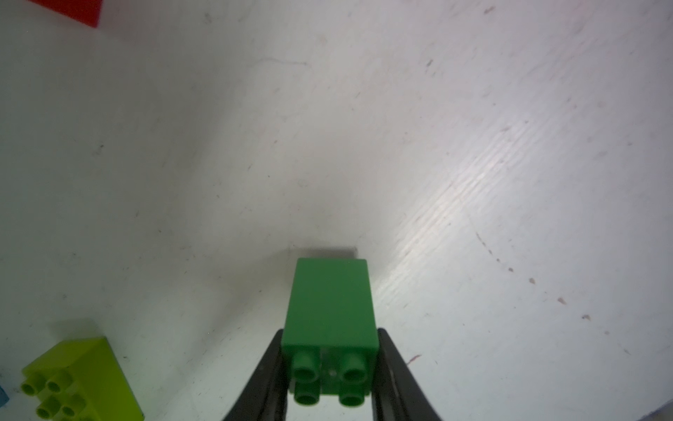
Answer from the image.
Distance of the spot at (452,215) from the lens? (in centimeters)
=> 10.5 centimeters
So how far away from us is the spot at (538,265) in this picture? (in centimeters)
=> 10.9 centimeters
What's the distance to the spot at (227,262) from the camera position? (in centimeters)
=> 12.1 centimeters
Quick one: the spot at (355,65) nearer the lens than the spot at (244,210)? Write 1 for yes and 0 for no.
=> 1
